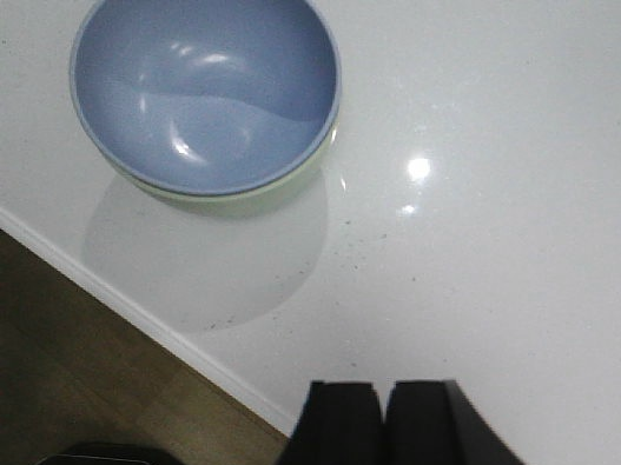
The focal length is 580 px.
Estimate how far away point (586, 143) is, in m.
0.382
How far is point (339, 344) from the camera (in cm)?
32.3
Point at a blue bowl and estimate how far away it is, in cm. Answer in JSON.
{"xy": [207, 99], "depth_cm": 35.3}
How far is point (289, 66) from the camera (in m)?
0.349
